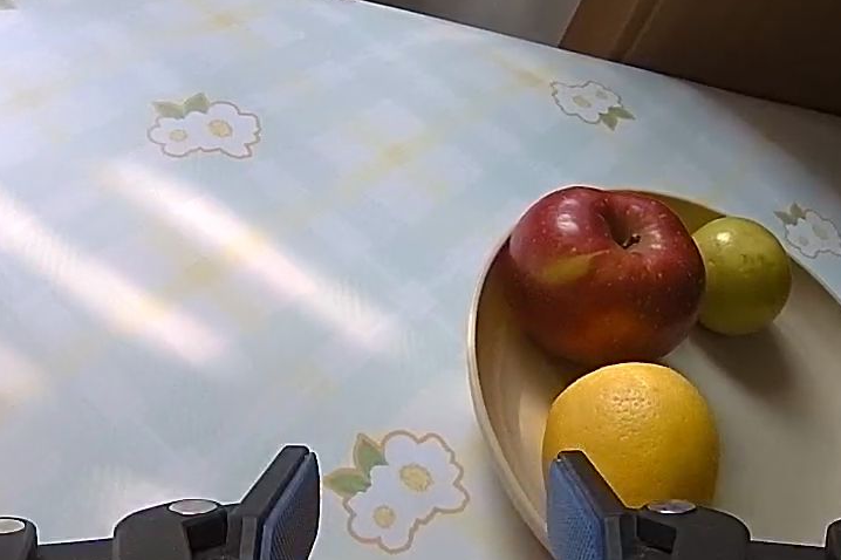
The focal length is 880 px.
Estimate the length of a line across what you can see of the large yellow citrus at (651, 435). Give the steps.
True span ≈ 5.2 cm
Endpoints: (542, 435), (718, 435)
Apparent span = 718 - 542 = 176 px
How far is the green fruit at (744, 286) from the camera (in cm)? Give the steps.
True span ≈ 4.7 cm
Endpoints: (739, 217), (748, 333)
Apparent span = sqrt((748 - 739)^2 + (333 - 217)^2) = 116 px
Distance = focal length * true span / apparent span = 880 * 4.7 / 116 = 35.7 cm
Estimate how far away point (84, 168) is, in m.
0.31
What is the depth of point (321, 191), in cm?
33.8
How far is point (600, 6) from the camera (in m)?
0.54
